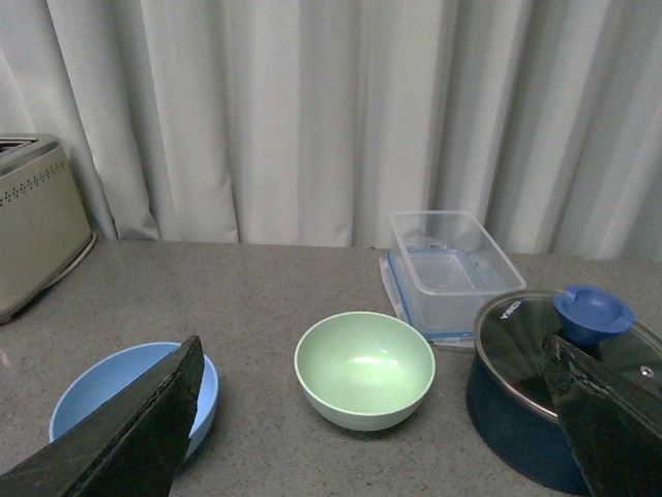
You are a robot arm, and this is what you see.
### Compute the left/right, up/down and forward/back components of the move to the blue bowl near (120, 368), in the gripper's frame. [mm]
In the end effector's own frame, reaching the blue bowl near (120, 368) takes a move of 216 millimeters to the left, 229 millimeters down and 215 millimeters forward.

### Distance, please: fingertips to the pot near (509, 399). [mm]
Distance is 284 millimeters.

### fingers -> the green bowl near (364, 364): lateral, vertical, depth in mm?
Looks like 28 millimeters to the right, 263 millimeters down and 255 millimeters forward.

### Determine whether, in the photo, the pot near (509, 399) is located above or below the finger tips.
In the photo, the pot near (509, 399) is below the finger tips.

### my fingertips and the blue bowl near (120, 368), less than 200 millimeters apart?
no

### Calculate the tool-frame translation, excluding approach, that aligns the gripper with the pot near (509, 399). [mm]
The in-plane displacement from the gripper axis to the pot near (509, 399) amounts to 136 millimeters to the right and 198 millimeters down.

